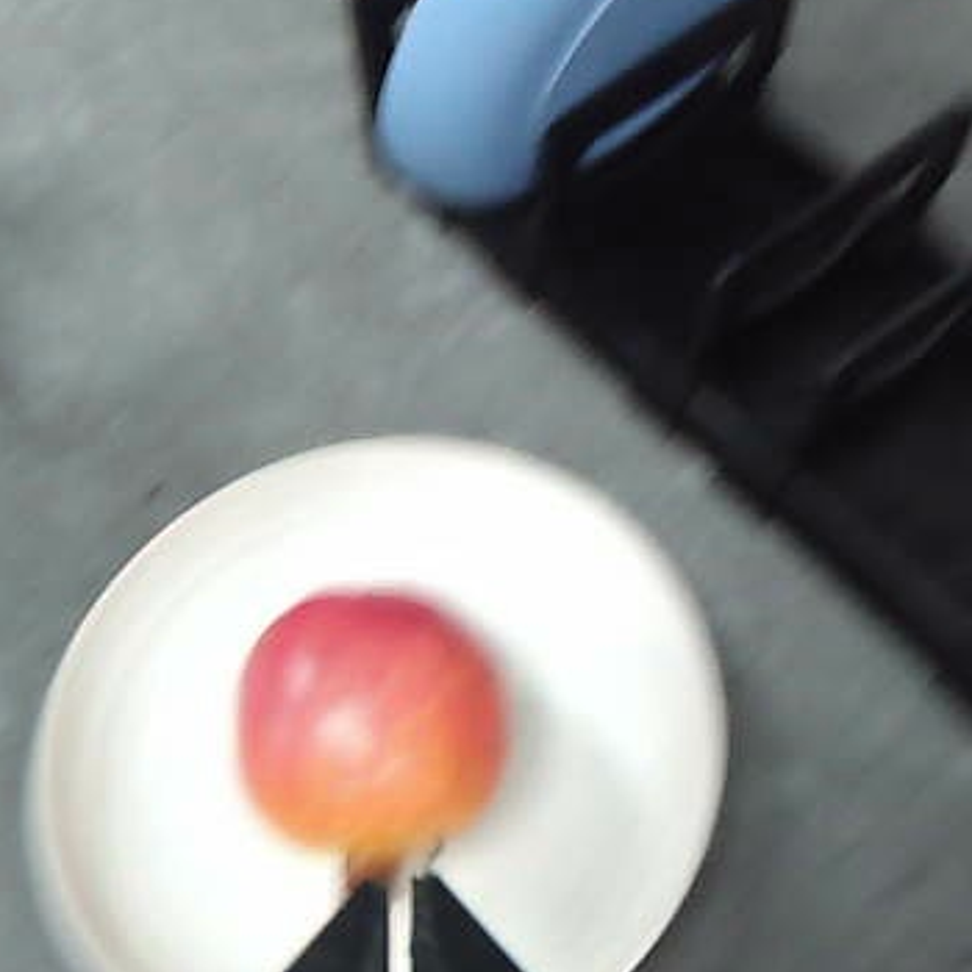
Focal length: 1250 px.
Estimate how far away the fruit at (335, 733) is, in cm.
34.6
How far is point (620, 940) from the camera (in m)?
0.343
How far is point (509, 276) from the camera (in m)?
0.466
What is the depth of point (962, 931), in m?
0.351
